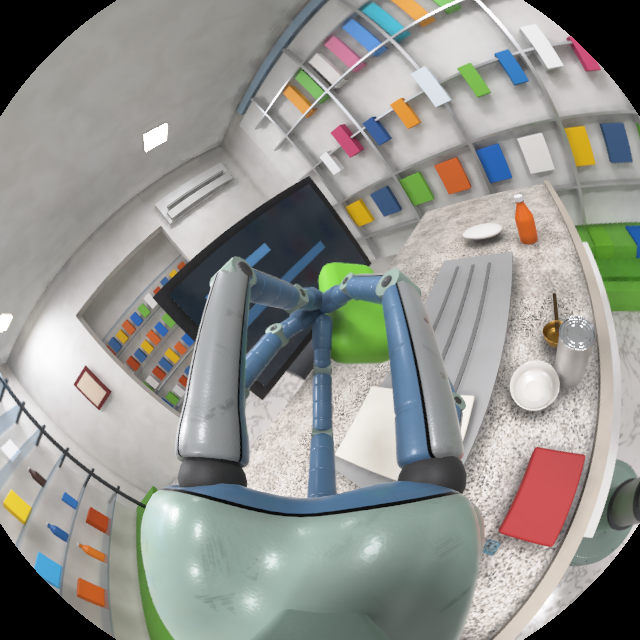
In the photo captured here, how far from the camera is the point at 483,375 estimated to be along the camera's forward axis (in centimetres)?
34.4

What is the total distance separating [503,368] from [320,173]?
2502 millimetres

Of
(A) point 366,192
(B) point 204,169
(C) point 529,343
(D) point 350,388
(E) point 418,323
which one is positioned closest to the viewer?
(E) point 418,323

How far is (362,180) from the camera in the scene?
2.023 meters

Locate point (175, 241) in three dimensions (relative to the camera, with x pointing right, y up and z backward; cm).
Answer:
(-193.8, 105.3, -251.8)

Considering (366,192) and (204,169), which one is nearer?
(366,192)

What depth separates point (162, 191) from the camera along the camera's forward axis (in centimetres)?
231.9

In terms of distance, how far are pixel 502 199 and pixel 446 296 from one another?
31.18 inches

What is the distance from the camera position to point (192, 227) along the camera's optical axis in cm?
263.7

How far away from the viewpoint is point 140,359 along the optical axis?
2562mm

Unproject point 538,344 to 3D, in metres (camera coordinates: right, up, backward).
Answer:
(0.447, -0.050, -0.314)

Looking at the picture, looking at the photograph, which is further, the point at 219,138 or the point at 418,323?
the point at 219,138

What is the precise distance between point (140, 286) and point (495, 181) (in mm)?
4371

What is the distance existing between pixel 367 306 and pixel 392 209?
7.342 ft

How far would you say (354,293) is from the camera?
0.119 meters

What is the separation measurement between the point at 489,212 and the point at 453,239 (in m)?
0.268

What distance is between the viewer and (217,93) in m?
1.459

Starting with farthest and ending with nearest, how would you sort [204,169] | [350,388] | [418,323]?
1. [204,169]
2. [350,388]
3. [418,323]

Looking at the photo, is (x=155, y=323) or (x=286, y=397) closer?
(x=286, y=397)

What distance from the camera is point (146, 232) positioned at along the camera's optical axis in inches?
89.23

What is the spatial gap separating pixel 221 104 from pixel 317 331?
3.292 m

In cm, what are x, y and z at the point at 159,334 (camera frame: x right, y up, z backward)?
(-244.2, -22.1, -288.1)

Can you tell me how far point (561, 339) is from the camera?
20.4 centimetres
